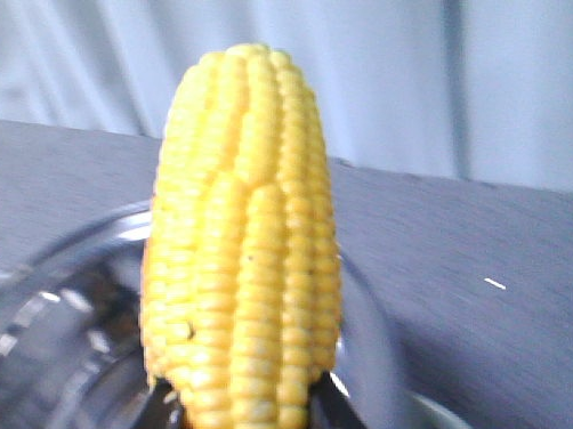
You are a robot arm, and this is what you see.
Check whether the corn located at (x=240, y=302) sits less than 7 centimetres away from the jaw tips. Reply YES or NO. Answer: YES
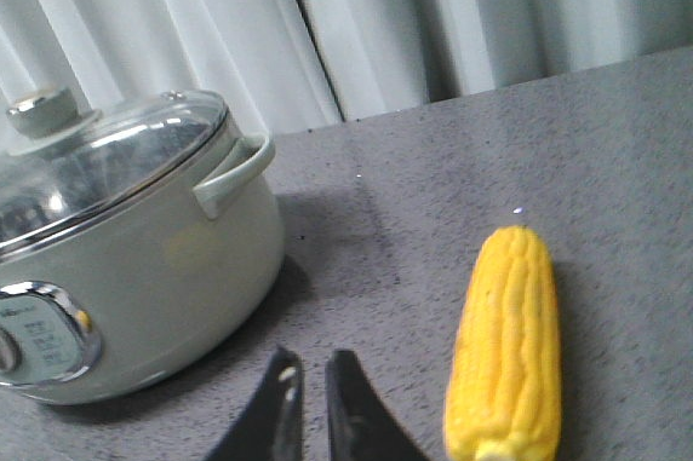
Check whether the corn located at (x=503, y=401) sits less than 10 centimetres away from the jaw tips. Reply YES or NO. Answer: NO
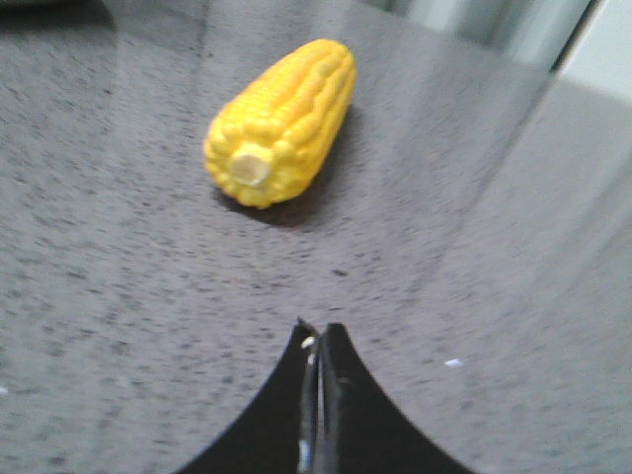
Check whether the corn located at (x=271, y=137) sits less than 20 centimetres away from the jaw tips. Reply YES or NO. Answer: YES
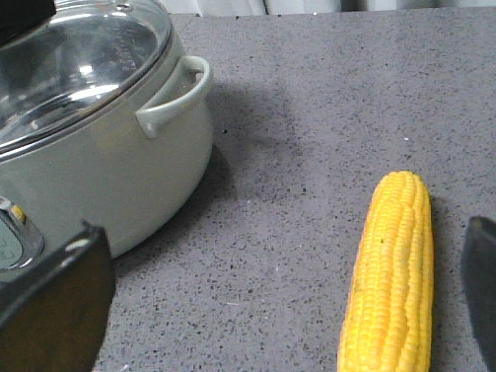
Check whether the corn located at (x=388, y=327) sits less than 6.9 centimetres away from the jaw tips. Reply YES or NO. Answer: NO
